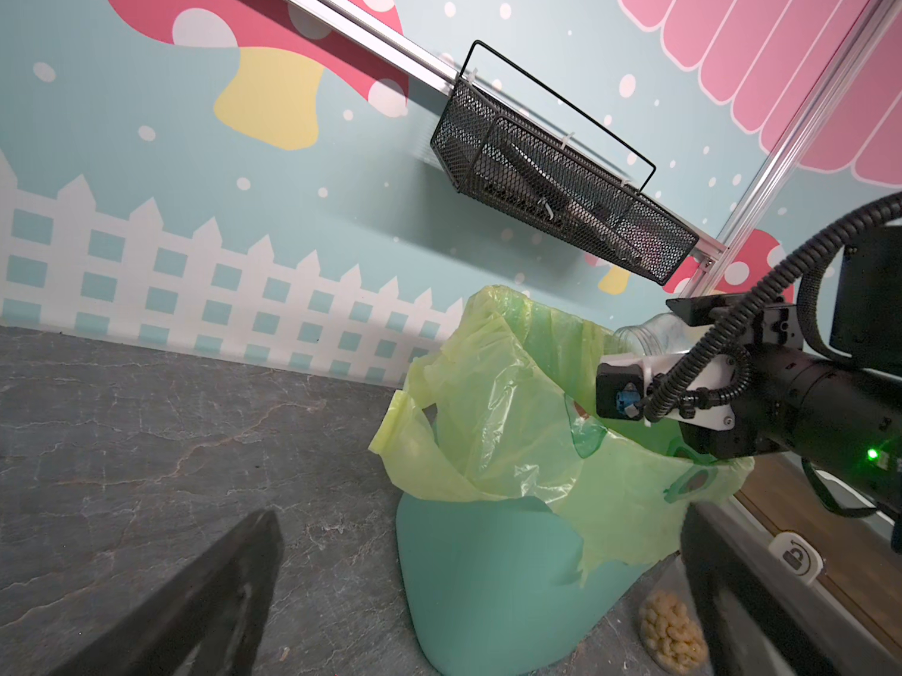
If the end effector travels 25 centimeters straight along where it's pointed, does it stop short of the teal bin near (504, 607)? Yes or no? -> No
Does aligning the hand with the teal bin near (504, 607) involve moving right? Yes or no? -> Yes
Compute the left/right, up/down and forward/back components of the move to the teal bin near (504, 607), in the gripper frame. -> 2.1 centimeters right, 22.7 centimeters down, 10.5 centimeters forward
